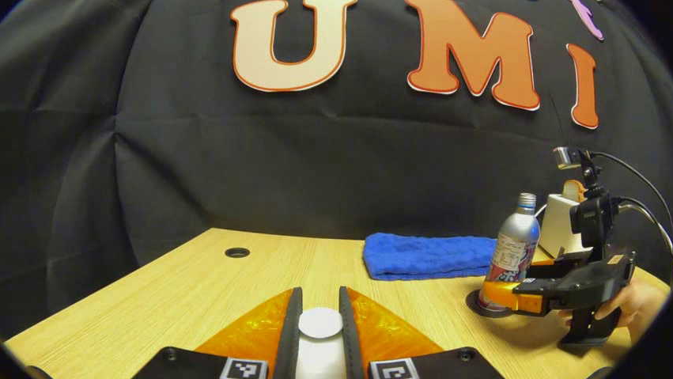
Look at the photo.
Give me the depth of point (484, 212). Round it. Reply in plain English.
Somewhere near 22 inches.

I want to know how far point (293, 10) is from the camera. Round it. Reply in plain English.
Point (293, 10) sits about 18 inches away.

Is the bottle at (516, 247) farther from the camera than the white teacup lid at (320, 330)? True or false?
true

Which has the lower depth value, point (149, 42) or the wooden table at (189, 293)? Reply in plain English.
The wooden table at (189, 293) is the nearer one.

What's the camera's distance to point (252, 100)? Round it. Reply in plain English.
Its depth is about 21 inches.

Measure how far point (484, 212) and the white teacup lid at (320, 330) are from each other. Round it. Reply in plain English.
It comes to 24 inches.

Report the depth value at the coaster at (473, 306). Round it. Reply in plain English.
12 inches.

